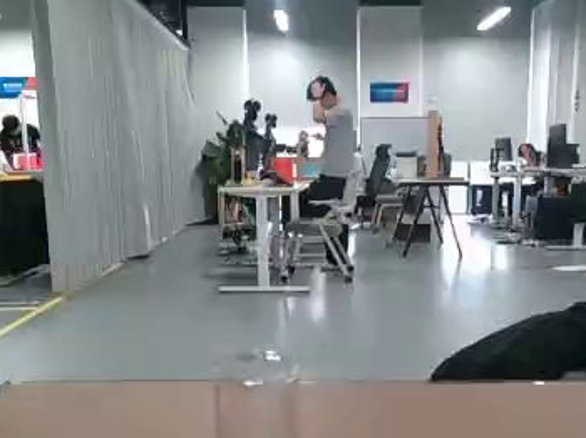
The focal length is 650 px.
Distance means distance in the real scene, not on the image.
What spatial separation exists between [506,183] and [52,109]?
14.325ft

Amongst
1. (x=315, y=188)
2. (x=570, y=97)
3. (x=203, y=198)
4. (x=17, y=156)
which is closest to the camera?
(x=315, y=188)

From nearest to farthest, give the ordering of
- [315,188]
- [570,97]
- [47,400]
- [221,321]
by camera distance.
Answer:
[47,400] < [221,321] < [315,188] < [570,97]

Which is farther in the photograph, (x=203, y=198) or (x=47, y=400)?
(x=203, y=198)

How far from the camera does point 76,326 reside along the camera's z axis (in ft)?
12.45

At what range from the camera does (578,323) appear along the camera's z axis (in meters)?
1.51

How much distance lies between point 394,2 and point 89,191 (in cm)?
375.8

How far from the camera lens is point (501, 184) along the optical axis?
668.3 cm

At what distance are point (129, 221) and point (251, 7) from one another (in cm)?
274.1

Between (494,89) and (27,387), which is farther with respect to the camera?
(494,89)

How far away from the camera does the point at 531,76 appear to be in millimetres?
6764

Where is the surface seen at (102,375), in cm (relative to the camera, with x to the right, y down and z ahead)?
(-87.9, 72.6, 296.7)

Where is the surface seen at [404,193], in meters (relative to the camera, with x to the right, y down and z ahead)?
(1.114, -0.247, 6.513)

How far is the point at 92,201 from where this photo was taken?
5.10m

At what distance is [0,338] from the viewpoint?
139.40 inches

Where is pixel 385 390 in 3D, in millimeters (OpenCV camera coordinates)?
(88, 163, 597)

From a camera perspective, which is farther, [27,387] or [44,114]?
[44,114]

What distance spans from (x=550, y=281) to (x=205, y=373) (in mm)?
2965

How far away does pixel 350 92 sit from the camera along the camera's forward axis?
22.998 feet

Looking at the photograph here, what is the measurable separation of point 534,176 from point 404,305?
2.95 m

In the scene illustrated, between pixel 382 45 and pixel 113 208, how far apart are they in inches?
129.62

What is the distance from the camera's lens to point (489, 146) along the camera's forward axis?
6.83 meters

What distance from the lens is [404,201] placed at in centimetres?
644.9
